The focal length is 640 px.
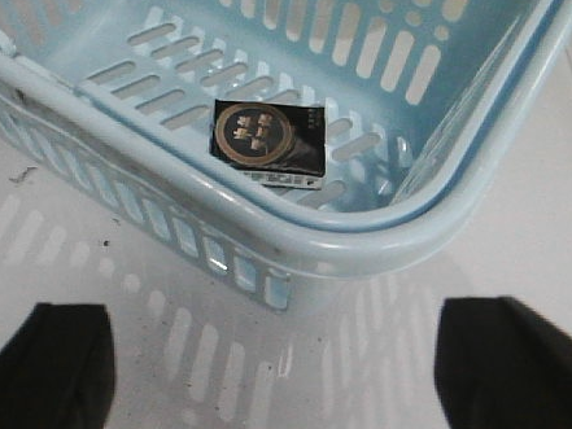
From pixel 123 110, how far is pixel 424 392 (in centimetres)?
24.6

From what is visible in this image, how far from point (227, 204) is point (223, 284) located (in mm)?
189

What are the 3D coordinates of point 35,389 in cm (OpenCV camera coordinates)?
(-3.3, 2.3, 8.6)

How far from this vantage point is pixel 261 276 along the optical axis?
12.92 inches

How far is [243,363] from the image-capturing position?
37.2 centimetres

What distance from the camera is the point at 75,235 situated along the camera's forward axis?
39.7 cm

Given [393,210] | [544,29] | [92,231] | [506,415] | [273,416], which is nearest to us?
[506,415]

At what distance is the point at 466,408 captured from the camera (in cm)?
9.8

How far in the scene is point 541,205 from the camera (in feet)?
1.436

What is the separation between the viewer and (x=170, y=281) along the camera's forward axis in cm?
39.0

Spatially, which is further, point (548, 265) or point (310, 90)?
point (310, 90)

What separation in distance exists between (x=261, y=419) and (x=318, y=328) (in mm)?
61

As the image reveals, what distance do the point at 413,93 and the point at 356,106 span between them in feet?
0.137

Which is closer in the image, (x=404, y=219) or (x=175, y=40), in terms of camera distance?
(x=404, y=219)

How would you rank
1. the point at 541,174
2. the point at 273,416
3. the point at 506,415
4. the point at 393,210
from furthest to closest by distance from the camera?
the point at 541,174 → the point at 273,416 → the point at 393,210 → the point at 506,415

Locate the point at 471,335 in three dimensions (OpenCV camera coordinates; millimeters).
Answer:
(28, 18, 100)

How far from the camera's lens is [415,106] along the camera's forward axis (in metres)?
0.428

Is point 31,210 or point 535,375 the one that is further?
point 31,210

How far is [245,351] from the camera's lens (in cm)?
37.6

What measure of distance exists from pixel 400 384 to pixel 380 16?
0.717ft

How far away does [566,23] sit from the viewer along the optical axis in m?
0.260

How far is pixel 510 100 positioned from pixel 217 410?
0.228 m

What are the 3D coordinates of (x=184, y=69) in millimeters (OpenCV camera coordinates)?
(-74, -106, 457)
